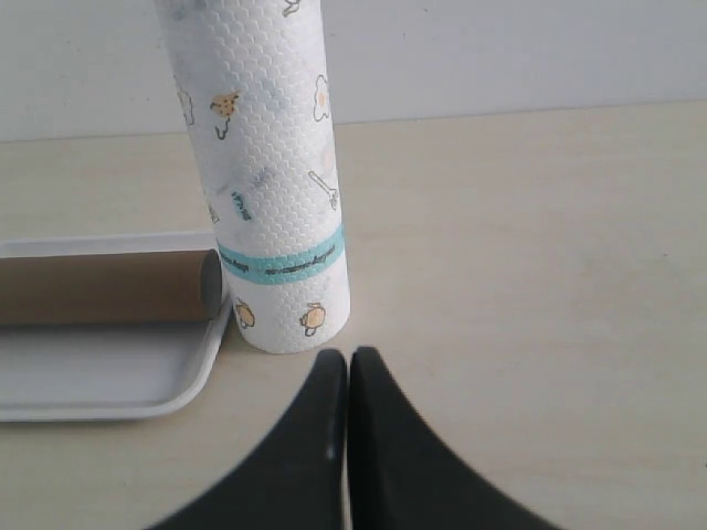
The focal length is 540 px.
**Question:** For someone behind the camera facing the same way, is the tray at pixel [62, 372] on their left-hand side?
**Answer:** yes

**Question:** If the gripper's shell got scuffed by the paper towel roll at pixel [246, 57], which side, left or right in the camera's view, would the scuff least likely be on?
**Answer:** right

